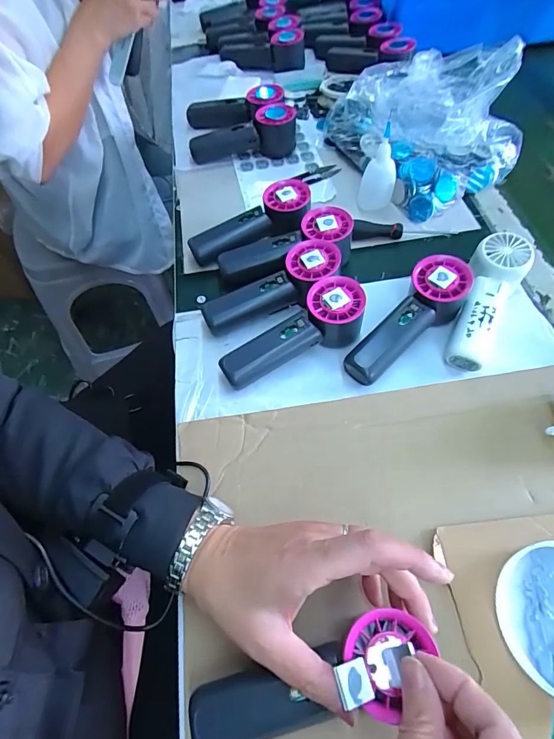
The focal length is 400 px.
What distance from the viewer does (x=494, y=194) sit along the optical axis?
550 millimetres

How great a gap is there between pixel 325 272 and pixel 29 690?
0.38 metres

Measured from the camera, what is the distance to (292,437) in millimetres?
375

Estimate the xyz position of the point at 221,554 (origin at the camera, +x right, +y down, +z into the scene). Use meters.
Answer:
(-0.037, 0.125, 0.271)

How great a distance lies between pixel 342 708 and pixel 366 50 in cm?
89.1

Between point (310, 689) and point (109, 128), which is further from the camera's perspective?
point (109, 128)

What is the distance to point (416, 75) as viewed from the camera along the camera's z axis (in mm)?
569

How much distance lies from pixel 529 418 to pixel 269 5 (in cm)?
86.8

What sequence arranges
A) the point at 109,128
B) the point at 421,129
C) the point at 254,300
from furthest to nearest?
1. the point at 109,128
2. the point at 421,129
3. the point at 254,300

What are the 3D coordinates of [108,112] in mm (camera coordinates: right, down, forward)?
(-279, -427, 669)

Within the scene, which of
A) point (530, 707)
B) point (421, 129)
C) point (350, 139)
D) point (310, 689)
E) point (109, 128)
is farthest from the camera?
point (109, 128)

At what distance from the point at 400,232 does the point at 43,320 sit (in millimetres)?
1351

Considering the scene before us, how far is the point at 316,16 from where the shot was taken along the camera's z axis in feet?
2.75

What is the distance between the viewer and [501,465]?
351 millimetres

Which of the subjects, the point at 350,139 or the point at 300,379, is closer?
the point at 300,379

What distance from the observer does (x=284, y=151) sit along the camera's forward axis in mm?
629

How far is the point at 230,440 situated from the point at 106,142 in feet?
1.98

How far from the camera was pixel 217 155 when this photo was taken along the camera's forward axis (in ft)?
2.05

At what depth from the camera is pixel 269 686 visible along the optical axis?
10.00 inches

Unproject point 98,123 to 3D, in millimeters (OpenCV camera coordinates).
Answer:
(-295, -408, 667)

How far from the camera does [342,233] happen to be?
0.44 m

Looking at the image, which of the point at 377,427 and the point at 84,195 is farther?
the point at 84,195

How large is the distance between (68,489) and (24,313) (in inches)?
54.33
